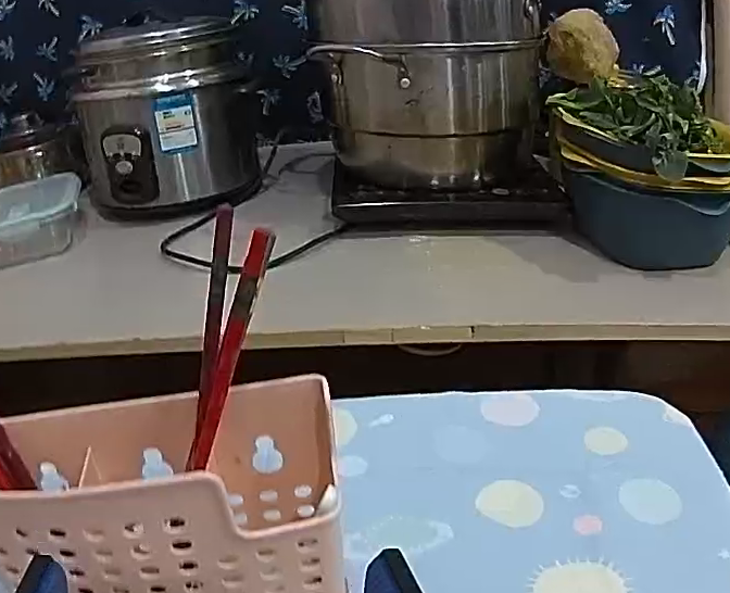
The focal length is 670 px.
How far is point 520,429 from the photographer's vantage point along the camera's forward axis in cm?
51.1

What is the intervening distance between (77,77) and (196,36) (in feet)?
0.546

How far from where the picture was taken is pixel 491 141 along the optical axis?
76.3 centimetres

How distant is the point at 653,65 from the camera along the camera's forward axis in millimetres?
945

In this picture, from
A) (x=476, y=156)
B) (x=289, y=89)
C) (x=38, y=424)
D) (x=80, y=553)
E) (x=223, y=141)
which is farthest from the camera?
(x=289, y=89)

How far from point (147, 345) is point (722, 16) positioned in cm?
96.1

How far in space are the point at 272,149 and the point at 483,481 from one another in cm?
83.6

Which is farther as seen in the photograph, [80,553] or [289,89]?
[289,89]

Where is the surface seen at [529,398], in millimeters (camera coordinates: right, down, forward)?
(140, 80, 550)

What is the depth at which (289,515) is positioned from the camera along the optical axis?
0.357 m

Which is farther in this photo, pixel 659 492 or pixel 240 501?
pixel 659 492

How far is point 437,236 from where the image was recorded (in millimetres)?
786

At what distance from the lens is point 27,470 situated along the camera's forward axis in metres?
0.320

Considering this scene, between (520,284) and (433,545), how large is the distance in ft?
1.089

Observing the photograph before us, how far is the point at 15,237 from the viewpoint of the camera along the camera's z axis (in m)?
0.765

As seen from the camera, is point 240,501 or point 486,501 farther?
point 486,501

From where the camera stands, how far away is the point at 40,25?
101.7 centimetres

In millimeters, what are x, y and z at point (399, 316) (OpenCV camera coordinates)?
(31, 18, 616)

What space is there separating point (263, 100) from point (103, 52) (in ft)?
1.216

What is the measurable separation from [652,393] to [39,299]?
727mm

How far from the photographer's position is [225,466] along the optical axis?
335mm

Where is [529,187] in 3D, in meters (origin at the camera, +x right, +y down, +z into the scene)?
(0.202, -0.135, 0.798)

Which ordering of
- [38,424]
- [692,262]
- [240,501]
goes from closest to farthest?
[38,424] < [240,501] < [692,262]
